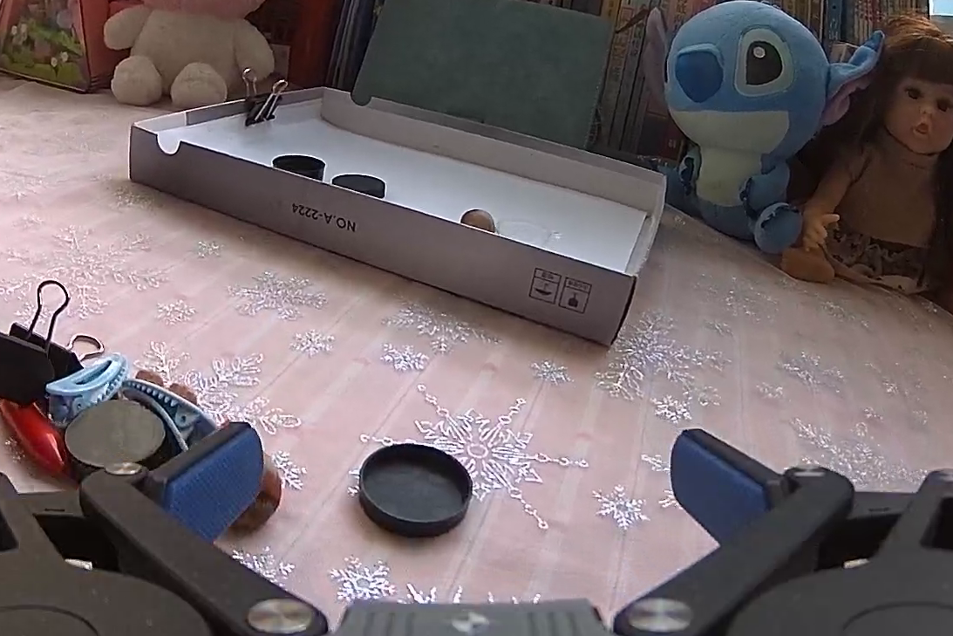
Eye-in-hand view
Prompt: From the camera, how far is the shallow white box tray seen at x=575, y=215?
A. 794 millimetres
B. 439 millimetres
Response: B

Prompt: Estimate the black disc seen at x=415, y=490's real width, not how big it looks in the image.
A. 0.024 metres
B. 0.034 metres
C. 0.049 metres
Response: B

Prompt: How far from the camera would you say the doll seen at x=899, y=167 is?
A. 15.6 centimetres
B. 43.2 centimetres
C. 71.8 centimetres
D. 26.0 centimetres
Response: B

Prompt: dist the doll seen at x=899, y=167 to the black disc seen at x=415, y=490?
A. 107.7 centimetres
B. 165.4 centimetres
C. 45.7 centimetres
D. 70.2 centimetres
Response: C

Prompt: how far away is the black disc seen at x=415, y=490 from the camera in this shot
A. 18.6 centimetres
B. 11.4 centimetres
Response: A

